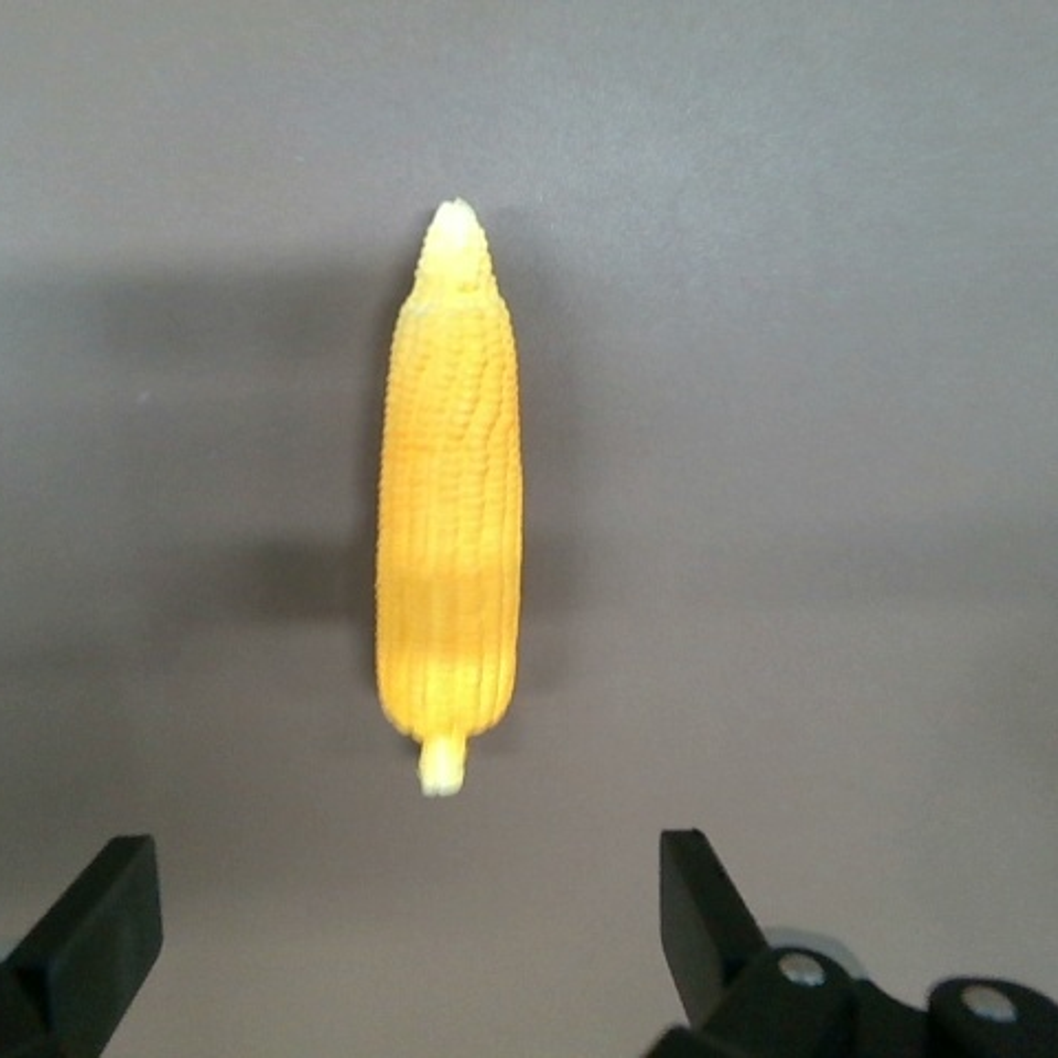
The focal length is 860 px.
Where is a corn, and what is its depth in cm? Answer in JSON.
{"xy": [450, 463], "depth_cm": 26.6}
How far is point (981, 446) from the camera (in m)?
0.307
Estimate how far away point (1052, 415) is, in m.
0.303
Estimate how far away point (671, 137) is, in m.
0.277
